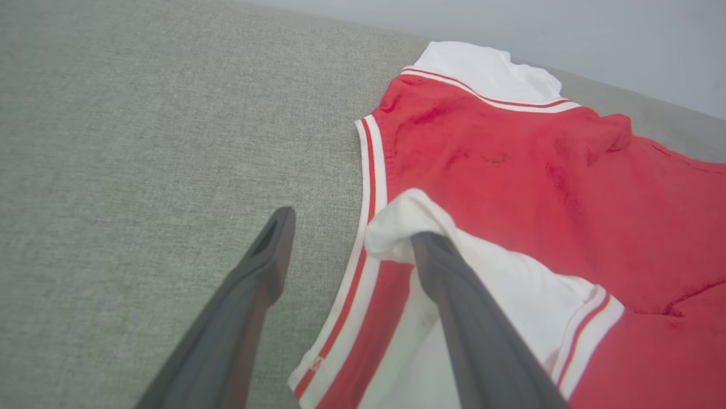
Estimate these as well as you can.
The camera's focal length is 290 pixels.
What's the range from the camera to the spot at pixel (44, 96)? (in inches)
Close to 6.5 inches.
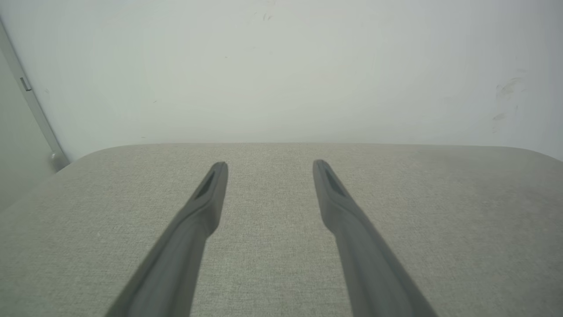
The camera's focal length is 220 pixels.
What's the range from the camera to the spot at pixel (409, 12)? (in inches)
Close to 20.5 inches.
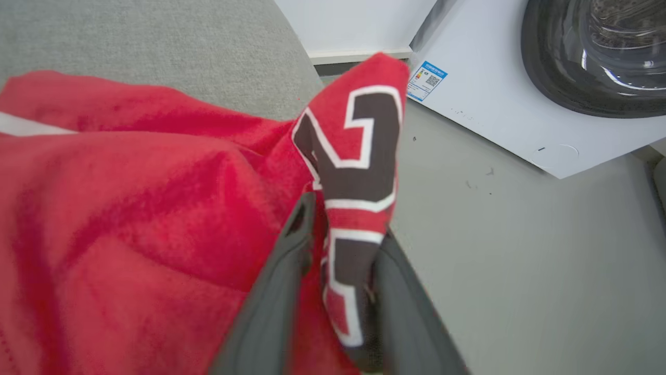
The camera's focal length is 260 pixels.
What's the range from the camera to the spot at pixel (338, 45)? (in inches)
Close to 23.6 inches.
